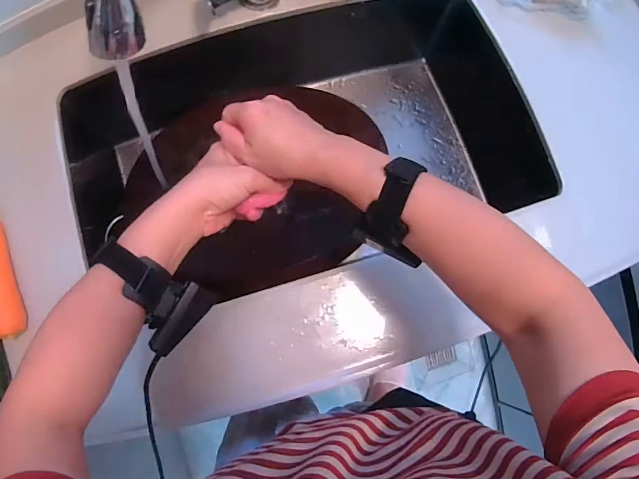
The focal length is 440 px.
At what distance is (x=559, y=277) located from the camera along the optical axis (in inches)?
10.52

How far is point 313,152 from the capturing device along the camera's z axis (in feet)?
1.167

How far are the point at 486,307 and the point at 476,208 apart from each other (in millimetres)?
72

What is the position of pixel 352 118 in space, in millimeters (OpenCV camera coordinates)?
(52, -175, 626)

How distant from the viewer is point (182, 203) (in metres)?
0.346

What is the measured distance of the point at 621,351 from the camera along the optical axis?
23.6 cm

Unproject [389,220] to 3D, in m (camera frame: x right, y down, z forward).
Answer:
(0.054, -0.014, 0.336)

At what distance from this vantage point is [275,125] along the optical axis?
0.353 m

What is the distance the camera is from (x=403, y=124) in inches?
31.12

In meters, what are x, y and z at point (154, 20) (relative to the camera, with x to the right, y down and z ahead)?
(-0.215, -0.313, 0.534)

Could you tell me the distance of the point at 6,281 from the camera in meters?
0.435

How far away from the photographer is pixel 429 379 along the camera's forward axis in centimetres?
135.1

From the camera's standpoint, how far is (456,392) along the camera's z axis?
1392mm
